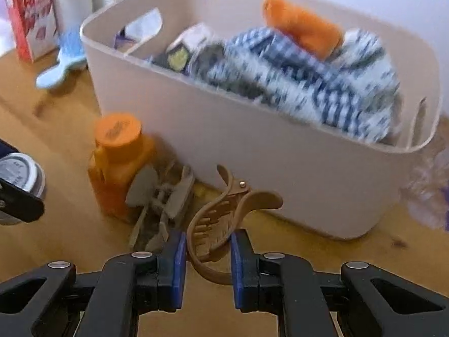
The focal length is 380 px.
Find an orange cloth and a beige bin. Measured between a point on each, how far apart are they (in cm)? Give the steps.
Orange cloth: at (317, 34), depth ≈ 21.4 cm
Beige bin: at (336, 184), depth ≈ 23.1 cm
Difference across the image ≈ 9.3 cm
Depth difference = 23.1 − 21.4 = 1.7 cm
Total distance = √(difference across the image² + depth difference²) = √(9.3² + 1.7²) = 9.5 cm
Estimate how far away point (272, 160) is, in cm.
24.5
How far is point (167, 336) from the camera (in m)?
0.225
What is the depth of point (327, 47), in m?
0.218
